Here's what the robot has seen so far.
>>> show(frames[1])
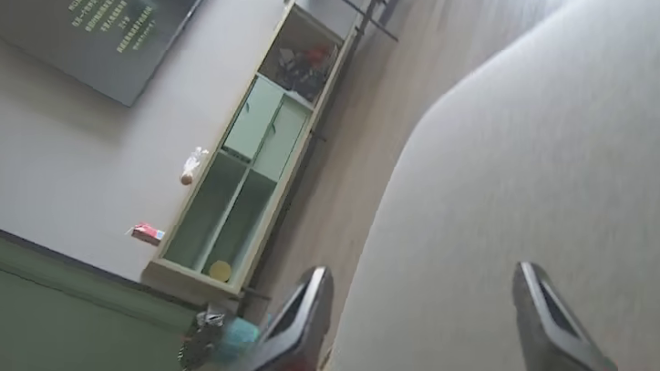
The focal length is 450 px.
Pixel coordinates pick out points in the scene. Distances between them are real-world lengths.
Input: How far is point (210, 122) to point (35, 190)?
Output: 0.83 m
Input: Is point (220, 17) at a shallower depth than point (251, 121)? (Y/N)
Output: N
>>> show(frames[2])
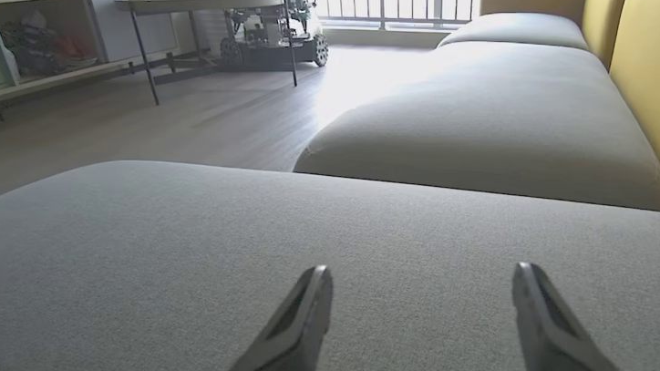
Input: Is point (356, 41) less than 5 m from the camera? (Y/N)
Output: Y
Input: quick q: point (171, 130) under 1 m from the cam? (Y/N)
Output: N
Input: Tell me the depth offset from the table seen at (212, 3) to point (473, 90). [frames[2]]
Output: -1.40 m
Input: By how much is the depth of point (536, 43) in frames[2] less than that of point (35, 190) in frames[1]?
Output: 1.01 m
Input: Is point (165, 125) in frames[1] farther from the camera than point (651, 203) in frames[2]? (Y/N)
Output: Y
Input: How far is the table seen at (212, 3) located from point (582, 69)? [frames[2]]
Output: 1.77 m
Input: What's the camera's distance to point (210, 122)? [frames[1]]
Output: 2.54 m
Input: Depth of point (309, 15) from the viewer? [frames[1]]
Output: 2.42 m
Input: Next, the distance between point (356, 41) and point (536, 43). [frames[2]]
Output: 2.29 m
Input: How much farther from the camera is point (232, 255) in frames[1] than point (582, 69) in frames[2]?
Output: 1.26 m
